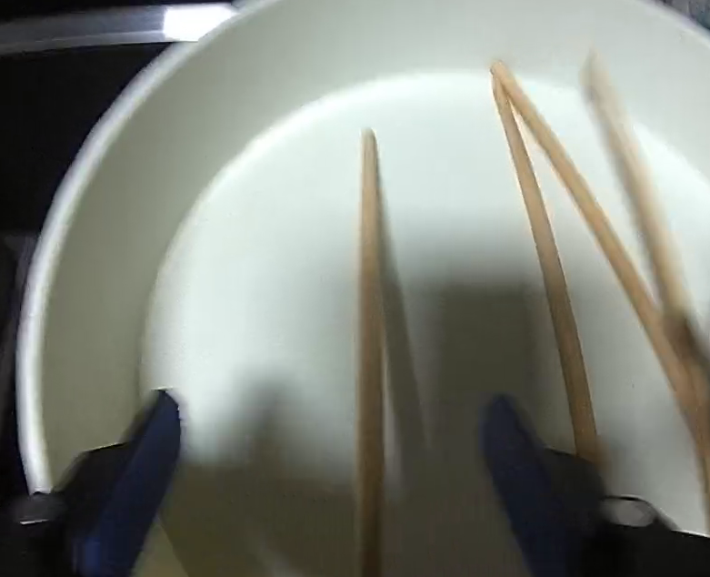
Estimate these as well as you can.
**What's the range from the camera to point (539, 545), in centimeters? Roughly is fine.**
8

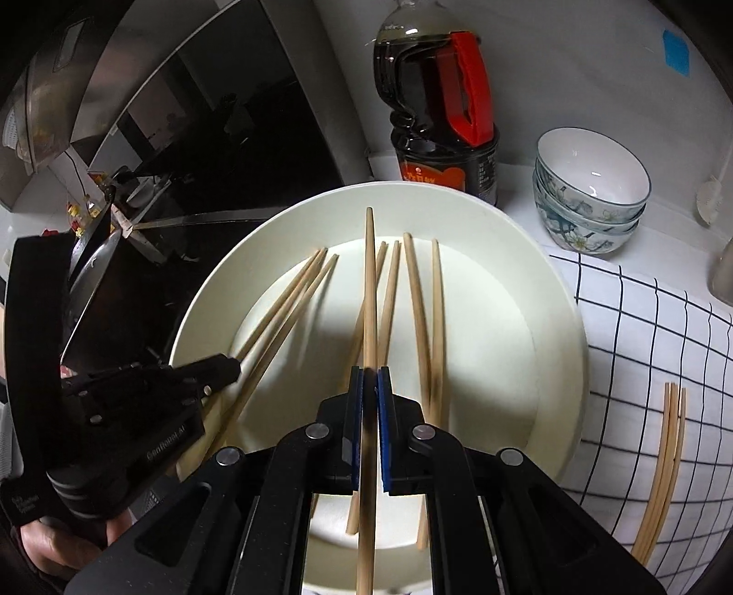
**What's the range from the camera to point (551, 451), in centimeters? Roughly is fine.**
11

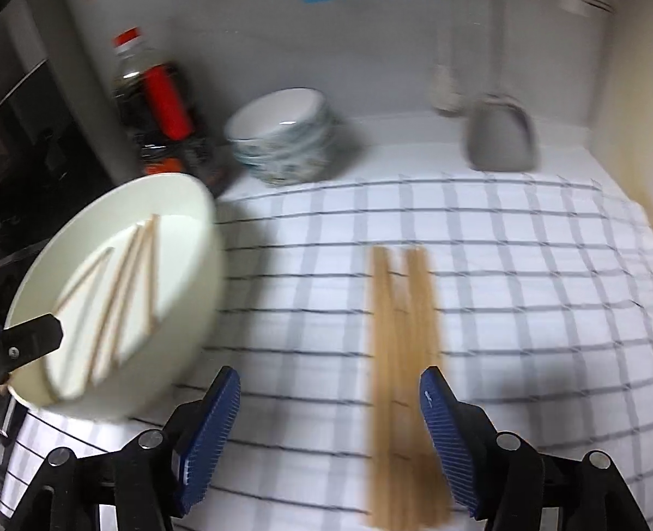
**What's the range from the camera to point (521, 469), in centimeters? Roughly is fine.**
6

